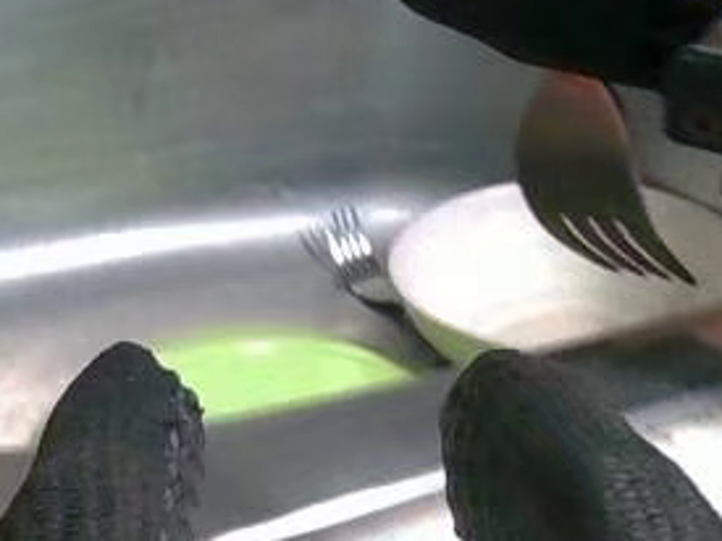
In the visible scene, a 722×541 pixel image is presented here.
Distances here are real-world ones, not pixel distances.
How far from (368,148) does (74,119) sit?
6.50 inches

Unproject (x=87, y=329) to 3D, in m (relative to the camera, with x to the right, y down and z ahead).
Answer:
(-0.130, 0.028, 0.493)

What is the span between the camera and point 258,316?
0.515 meters

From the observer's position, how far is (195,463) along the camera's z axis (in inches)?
3.55

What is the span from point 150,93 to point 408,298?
16.1cm

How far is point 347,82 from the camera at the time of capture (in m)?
0.566

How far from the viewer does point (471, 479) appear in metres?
0.093

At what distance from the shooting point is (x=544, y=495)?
0.078 meters

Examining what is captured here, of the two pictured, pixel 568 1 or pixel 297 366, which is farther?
pixel 297 366

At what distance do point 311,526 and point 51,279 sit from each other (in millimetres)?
389

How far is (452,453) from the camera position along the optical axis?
0.098 metres

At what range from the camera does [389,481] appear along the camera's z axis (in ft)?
0.524

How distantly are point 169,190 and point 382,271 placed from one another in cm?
11.8

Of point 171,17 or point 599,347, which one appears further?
point 171,17

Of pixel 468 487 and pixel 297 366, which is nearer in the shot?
pixel 468 487

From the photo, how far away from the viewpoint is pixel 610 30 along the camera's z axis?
0.628 ft

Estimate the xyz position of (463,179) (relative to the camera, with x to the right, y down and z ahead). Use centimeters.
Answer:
(5.5, -4.9, 59.2)
